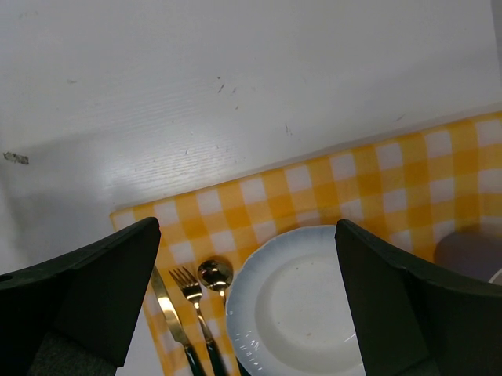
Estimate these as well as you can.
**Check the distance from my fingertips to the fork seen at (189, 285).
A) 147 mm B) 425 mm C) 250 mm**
C)

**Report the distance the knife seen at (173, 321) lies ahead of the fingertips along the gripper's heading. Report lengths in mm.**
32 mm

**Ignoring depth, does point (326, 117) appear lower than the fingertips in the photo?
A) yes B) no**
B)

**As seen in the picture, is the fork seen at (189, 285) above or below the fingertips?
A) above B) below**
B)

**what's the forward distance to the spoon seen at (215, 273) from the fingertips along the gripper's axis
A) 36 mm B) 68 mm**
B)

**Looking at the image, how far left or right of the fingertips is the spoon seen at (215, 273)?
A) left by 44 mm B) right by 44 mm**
A)

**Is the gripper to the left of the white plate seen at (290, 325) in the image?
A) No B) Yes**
B)

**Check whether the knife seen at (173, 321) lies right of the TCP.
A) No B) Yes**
A)

